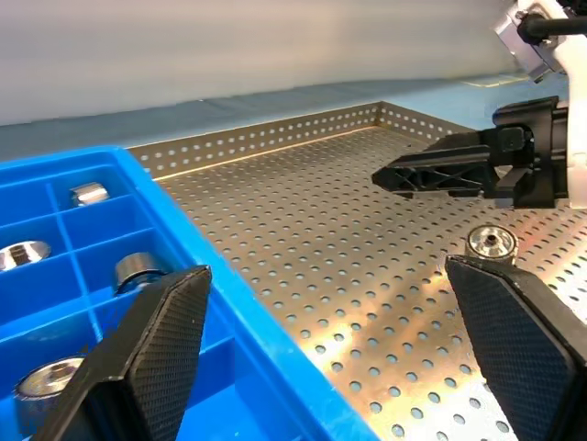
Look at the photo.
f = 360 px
(1) Range to the surface at (547, 192)?
(A) 0.11 m (B) 0.21 m (C) 0.40 m
Solution: (B) 0.21 m
(2) How far are the surface at (310, 390) and the surface at (552, 222) from each other?
(A) 0.36 m (B) 0.21 m
Solution: (A) 0.36 m
(3) Need depth of the surface at (117, 117) from the camera.
(A) 2.50 m (B) 5.24 m (C) 0.57 m (D) 1.19 m
Solution: (C) 0.57 m
(4) Check whether the distance from the camera to the surface at (310, 390) exceeds 0.07 m.
(A) Yes (B) No
Solution: (A) Yes
(5) please estimate depth for the surface at (60, 343)
(A) 0.11 m (B) 0.07 m (C) 0.18 m
Solution: (C) 0.18 m
